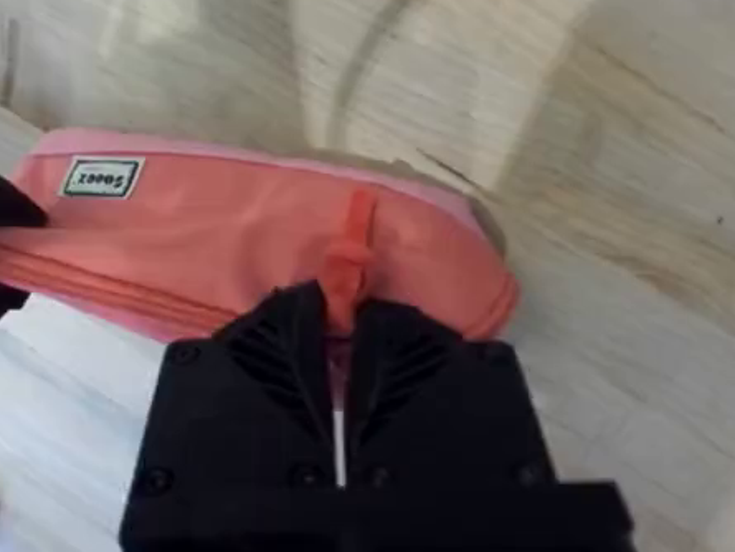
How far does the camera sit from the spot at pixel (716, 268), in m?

0.241

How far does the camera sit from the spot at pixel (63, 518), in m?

0.422

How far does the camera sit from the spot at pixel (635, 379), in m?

0.268

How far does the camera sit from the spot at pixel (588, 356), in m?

0.269

